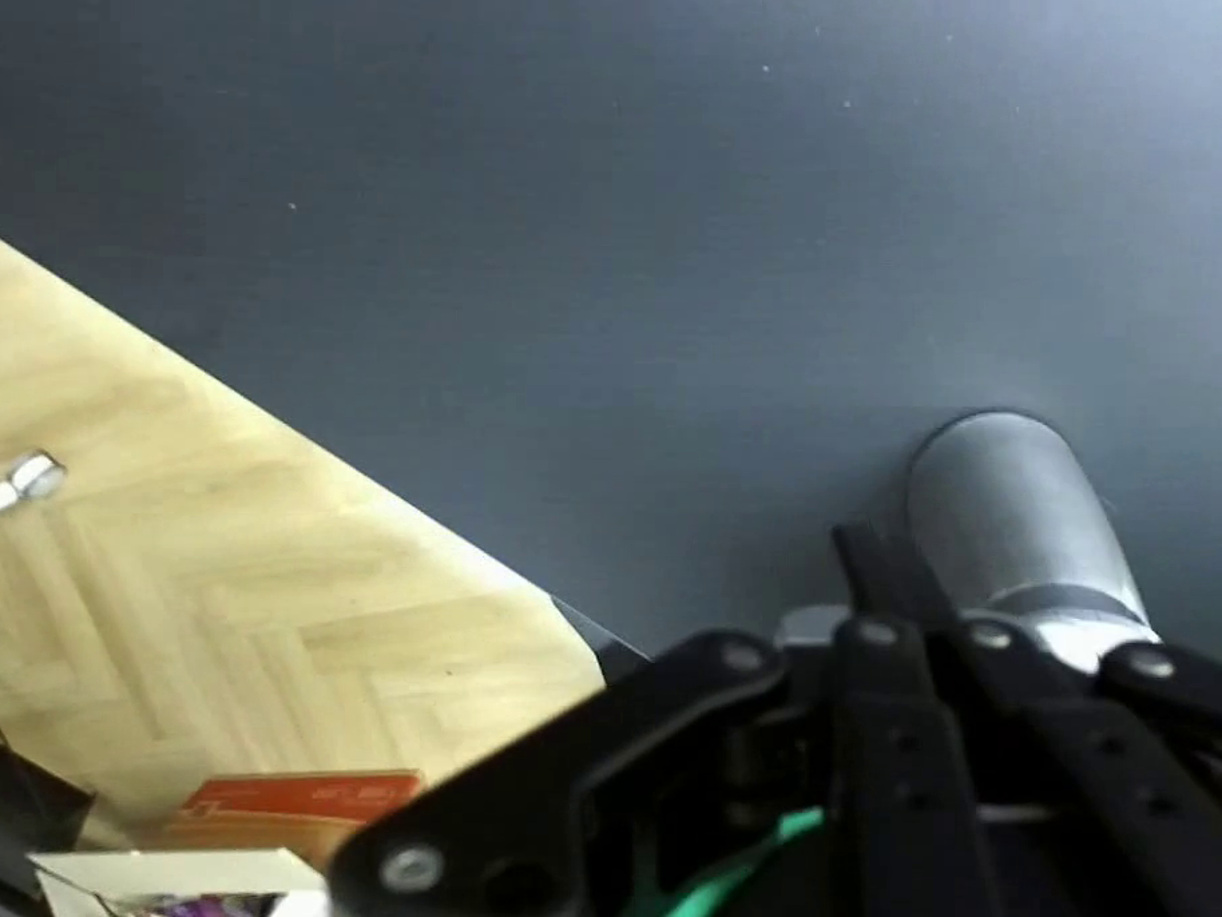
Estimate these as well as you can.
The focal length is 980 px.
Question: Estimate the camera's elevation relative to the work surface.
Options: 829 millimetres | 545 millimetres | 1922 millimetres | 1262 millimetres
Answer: 545 millimetres

